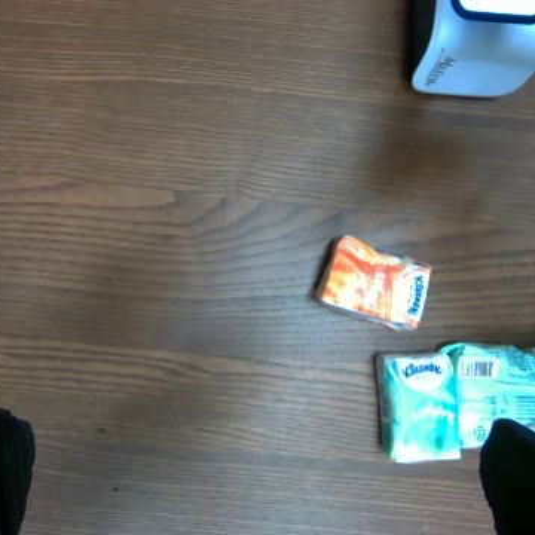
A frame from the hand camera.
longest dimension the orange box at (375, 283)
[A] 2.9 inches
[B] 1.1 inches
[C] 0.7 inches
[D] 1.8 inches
[A]
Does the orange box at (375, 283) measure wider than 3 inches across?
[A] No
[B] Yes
[A]
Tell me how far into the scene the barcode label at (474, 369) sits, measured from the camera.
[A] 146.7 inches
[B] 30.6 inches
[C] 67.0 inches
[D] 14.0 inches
[D]
